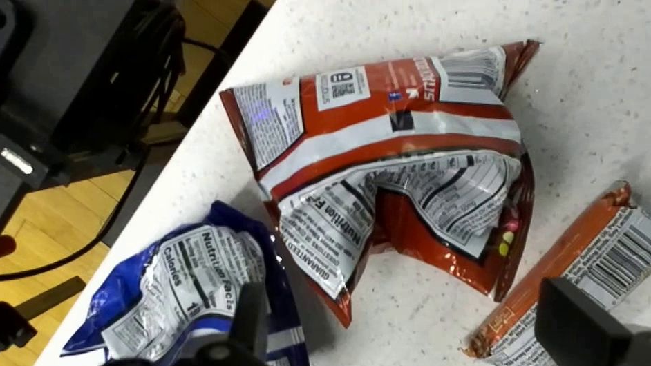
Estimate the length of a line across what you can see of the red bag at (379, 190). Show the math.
Actual size ≈ 12.2 cm
Edge pixels: (268, 209), (530, 166)
Apparent size = √((530 − 268)² + (209 − 166)²) = 266 px
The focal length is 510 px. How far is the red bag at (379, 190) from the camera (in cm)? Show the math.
Depth = focal length × actual size ÷ apparent size = 510 × 12.2 ÷ 266 = 23.4 cm
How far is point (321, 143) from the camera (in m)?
0.237
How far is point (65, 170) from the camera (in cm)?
30.6
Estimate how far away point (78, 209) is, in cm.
122.9
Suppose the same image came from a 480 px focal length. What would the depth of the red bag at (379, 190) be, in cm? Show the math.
Depth = focal length × actual size ÷ apparent size = 480 × 12.2 ÷ 266 = 22.0 cm
